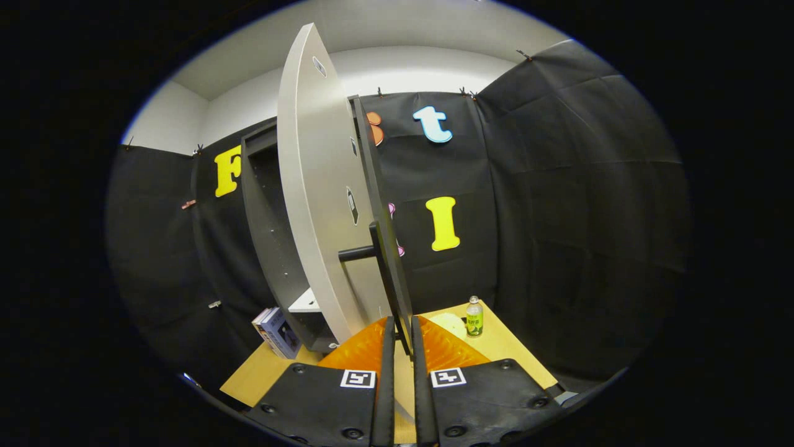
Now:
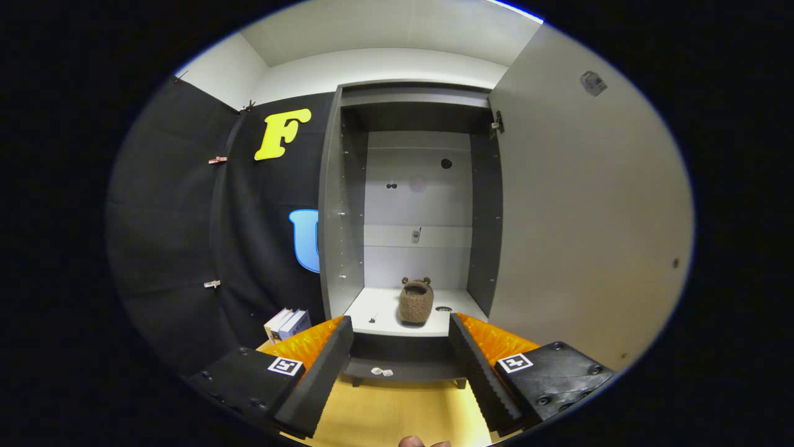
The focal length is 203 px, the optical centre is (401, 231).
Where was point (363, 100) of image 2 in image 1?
[259, 146]
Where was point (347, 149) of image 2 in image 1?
[264, 184]
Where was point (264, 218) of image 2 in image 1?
[239, 244]
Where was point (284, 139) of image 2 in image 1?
[233, 174]
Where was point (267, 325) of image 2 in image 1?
[253, 322]
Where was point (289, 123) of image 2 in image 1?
[234, 159]
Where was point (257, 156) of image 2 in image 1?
[217, 194]
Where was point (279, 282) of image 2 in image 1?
[263, 290]
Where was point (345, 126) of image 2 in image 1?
[257, 167]
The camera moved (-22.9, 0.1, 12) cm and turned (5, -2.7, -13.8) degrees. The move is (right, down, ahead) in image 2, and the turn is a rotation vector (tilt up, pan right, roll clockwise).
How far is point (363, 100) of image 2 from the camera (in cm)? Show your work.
Same point in image 1: (259, 146)
Lens distortion: too large to triangulate
Depth by eye ≈ 34.8 cm
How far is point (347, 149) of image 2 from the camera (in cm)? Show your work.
Same point in image 1: (264, 184)
Lens distortion: too large to triangulate
Depth by eye ≈ 43.5 cm
